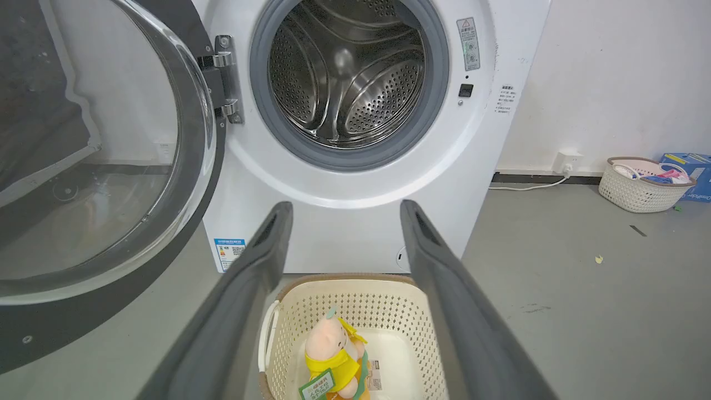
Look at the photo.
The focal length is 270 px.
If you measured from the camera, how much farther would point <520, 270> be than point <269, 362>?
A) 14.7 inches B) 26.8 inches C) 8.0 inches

A

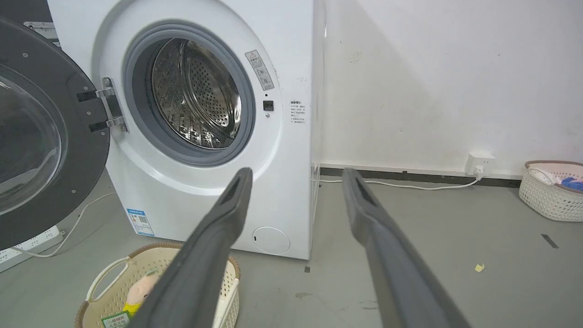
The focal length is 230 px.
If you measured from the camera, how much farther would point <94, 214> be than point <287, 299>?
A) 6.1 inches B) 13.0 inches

B

